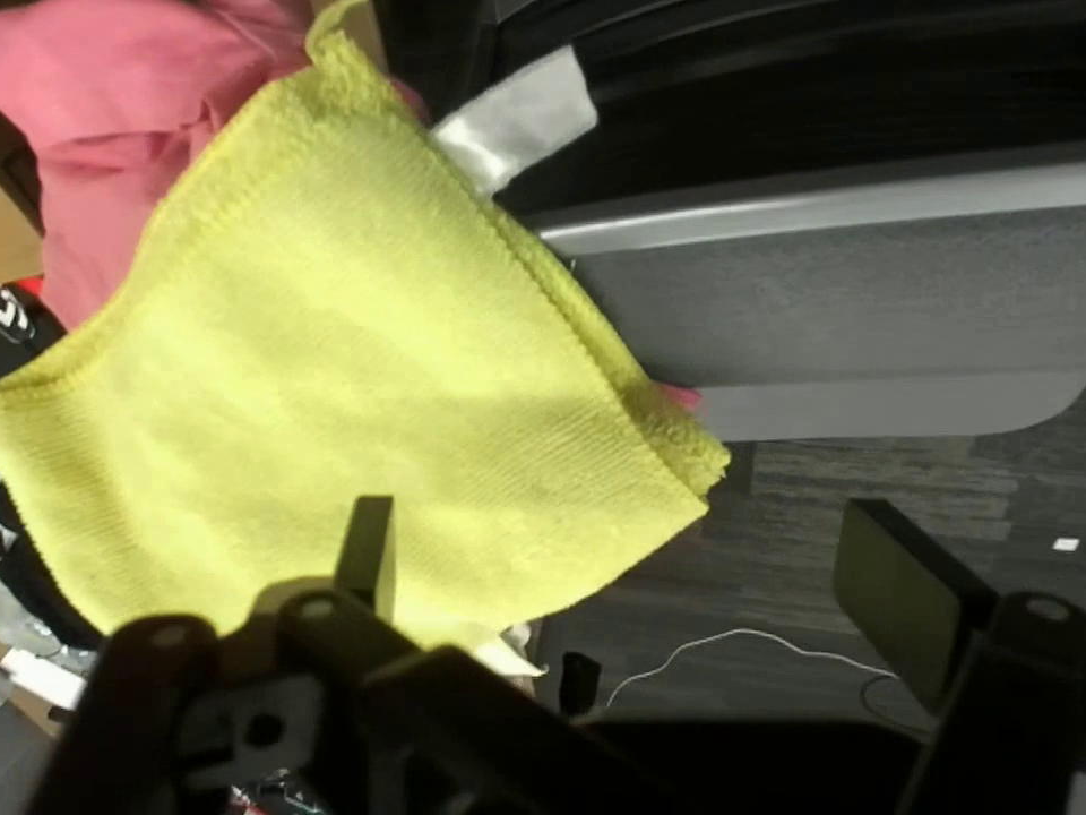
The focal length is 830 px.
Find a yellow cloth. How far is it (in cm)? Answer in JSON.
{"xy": [346, 346], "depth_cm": 18.9}
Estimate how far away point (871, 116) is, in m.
0.456
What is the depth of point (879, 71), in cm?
47.9
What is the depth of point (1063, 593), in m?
1.767
